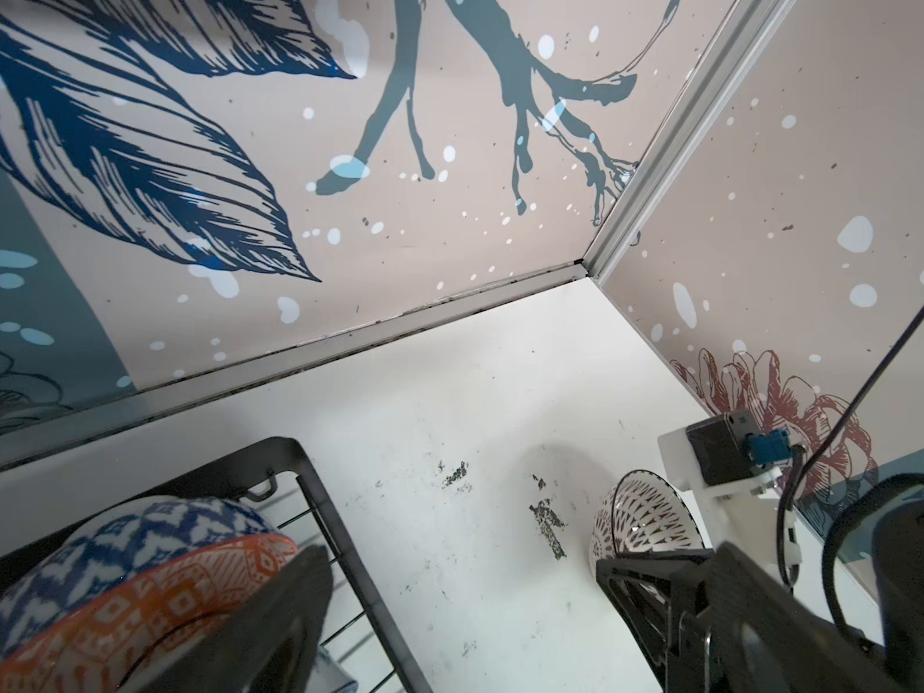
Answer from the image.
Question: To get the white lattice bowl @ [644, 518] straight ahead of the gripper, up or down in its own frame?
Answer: down

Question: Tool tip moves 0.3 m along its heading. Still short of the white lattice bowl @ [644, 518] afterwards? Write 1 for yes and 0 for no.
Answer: 0

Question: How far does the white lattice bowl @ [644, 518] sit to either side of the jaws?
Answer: right 0.11 m

